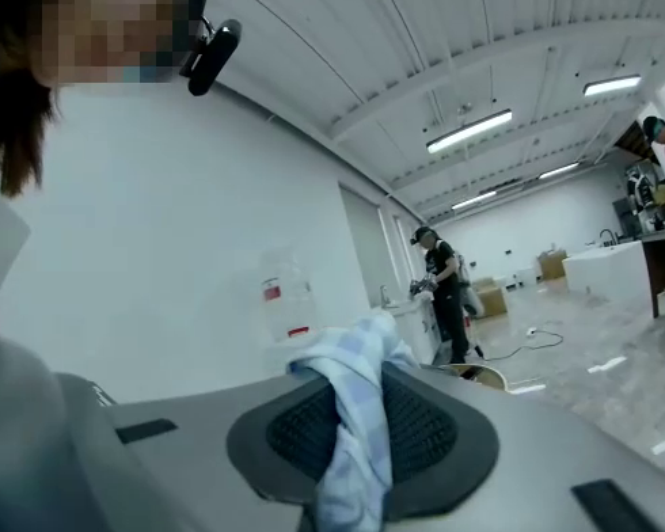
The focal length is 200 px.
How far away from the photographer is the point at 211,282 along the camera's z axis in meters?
0.97

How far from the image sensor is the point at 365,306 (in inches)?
79.14

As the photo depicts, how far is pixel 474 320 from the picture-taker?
9.802 ft

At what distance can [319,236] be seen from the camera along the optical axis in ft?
5.88

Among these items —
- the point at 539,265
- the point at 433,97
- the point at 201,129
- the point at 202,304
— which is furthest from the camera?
the point at 539,265

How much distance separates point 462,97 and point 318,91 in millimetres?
1711

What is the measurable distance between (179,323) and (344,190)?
2480 mm

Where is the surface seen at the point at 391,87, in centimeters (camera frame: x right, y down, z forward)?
(54.1, -186.7, 168.1)

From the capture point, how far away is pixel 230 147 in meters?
1.28

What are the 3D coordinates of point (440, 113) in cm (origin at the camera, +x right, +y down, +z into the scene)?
(130.3, -197.9, 203.5)

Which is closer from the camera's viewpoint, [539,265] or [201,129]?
[201,129]

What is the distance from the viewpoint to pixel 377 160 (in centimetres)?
295.7

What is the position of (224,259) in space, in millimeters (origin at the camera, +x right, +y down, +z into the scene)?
(-580, -32, 1071)

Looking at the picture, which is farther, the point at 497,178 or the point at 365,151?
the point at 497,178

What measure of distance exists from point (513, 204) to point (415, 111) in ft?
12.37

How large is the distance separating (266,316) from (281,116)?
69.60 inches

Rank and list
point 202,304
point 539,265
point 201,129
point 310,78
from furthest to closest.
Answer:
1. point 539,265
2. point 310,78
3. point 201,129
4. point 202,304

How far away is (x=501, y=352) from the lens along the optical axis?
156.9 cm

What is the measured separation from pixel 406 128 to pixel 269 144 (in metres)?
1.82

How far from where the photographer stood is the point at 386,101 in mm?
1699

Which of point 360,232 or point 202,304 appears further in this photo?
point 360,232

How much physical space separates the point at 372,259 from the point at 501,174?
4.06 metres

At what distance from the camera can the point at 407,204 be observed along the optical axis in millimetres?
4381
